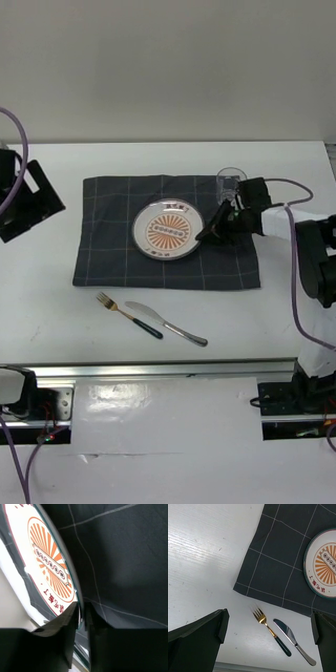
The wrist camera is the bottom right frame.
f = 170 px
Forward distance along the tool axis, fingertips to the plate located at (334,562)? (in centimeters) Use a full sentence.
To be level with the plate located at (334,562), the gripper must still advance 30.4 centimeters.

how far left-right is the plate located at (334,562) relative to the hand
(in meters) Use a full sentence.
The sideways correction needed to align the end effector with the plate located at (334,562) is 0.175 meters right.

